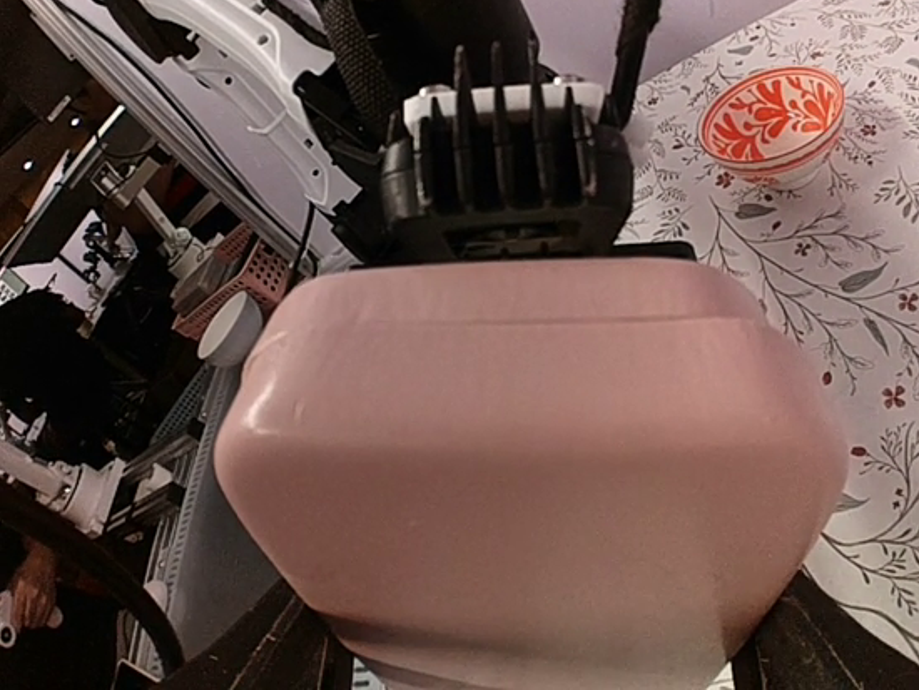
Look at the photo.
- How far forward, along the gripper's axis, is the red patterned bowl near (x=782, y=114) from the tips of the jaws?
A. 0.774 metres
B. 0.367 metres
- B
- Operator question: is the red patterned bowl near (x=782, y=114) on the right of the gripper?
A. No
B. Yes
- B
- In the image from the wrist camera, what shift lines the gripper up on the pink case near (x=537, y=473)?
A. left 0.001 metres and down 0.045 metres
B. left 0.001 metres and up 0.045 metres
- B
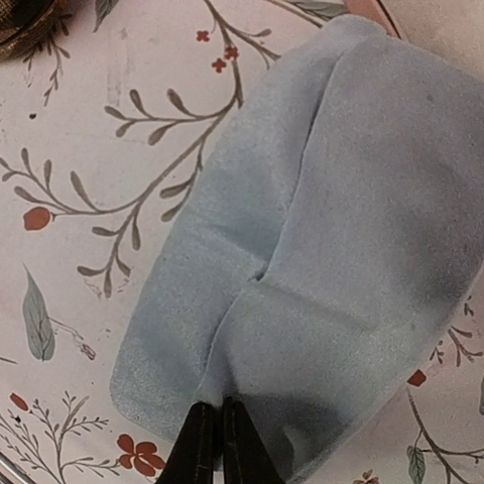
- How far forward, along the gripper's axis, is the pale blue cloth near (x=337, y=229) from the tips of the jaws? Report lengths in metres.
- 0.017 metres.
- Operator question: is the pale blue cloth on the right of the gripper?
A. Yes
B. No
- A
